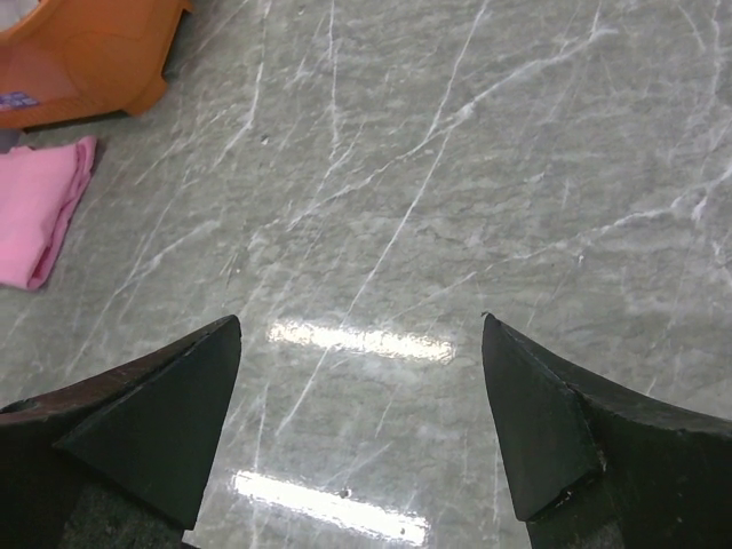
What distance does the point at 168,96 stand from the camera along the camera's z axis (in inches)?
24.36

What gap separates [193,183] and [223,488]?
13.56 inches

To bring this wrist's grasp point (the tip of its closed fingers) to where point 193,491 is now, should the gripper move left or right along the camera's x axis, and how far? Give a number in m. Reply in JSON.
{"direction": "left", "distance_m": 0.041}

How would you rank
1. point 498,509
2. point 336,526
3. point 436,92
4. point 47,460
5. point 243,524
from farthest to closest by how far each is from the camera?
point 436,92 > point 243,524 > point 336,526 > point 498,509 > point 47,460

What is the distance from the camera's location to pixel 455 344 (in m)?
0.368

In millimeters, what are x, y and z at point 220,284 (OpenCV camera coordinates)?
(-164, 12, 476)

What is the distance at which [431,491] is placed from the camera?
338mm

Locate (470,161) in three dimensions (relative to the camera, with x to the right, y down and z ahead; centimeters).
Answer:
(8.9, -10.3, 41.9)

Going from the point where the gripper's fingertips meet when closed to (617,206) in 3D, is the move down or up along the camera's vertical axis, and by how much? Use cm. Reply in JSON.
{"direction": "up", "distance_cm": 7.2}

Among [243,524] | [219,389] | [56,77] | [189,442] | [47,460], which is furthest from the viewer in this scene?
[56,77]

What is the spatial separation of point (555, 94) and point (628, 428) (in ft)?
1.363

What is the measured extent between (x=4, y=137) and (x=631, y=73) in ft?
3.016

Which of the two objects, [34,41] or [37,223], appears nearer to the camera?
[34,41]

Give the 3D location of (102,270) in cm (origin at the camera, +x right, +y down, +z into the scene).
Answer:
(-33.6, -0.3, 54.9)

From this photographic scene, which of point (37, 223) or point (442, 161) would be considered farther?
point (37, 223)

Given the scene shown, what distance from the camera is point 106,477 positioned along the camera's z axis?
0.077 m

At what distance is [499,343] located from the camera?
0.129 metres

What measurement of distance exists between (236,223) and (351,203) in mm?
139

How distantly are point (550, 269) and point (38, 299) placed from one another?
617mm

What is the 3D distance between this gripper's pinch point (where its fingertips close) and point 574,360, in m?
0.244

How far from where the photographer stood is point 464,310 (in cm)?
37.5

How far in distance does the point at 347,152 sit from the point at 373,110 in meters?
0.056

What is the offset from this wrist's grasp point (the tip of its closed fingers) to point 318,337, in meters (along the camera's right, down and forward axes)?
(-0.047, 0.042, 0.264)

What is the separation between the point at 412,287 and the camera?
39.8cm

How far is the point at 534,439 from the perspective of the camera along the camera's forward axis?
10.0 centimetres

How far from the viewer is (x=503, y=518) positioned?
12.43 inches

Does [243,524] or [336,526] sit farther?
[243,524]
